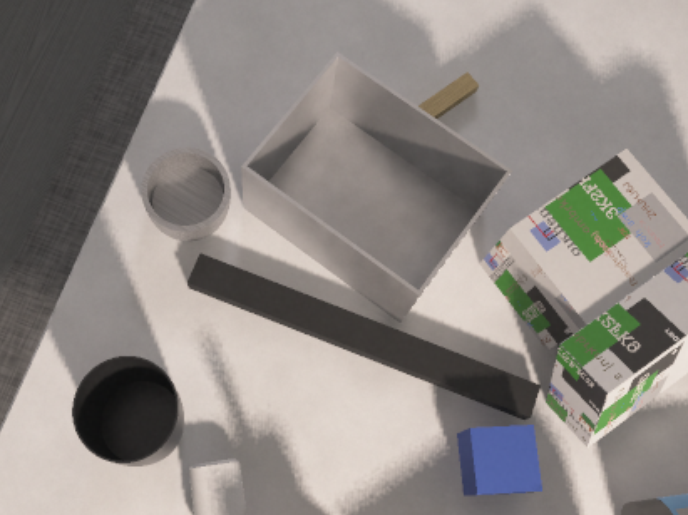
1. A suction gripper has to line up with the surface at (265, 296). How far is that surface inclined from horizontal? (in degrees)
0
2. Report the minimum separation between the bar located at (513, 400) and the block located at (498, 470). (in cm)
0.8
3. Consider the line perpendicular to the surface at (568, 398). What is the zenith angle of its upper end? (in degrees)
90
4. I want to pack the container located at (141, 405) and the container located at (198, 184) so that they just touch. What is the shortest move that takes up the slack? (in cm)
8.9
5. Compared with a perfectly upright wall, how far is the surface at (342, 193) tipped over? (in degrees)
90
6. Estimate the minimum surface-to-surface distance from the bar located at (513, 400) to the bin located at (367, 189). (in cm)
0.8
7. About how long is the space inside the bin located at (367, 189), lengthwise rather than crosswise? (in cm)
12.1
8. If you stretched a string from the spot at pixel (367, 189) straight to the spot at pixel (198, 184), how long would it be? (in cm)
11.1
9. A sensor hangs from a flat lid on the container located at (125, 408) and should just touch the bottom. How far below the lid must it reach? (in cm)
7.0
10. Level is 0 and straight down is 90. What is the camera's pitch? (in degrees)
73
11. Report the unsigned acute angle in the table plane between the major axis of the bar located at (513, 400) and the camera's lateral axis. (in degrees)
20
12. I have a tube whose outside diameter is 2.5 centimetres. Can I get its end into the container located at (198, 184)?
Yes.
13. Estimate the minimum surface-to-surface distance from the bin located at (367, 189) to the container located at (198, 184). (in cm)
0.8
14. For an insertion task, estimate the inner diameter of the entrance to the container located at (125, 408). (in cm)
5.4
